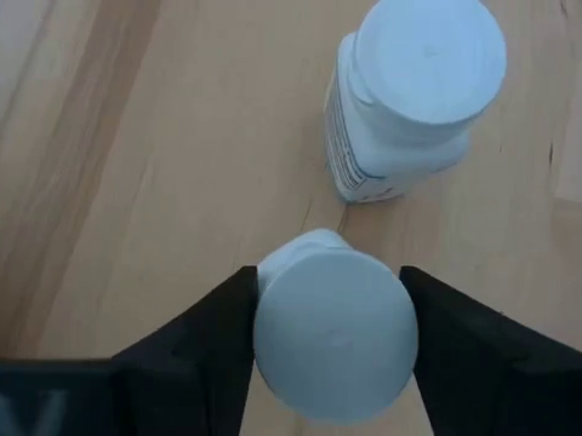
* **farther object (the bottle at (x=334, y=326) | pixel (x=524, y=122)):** pixel (x=524, y=122)
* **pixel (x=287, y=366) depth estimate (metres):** 0.086
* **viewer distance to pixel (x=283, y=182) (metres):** 0.178
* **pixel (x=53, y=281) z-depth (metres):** 0.170
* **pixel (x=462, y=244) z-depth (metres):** 0.176
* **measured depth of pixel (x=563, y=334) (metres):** 0.171
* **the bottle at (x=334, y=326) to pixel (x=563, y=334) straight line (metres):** 0.144
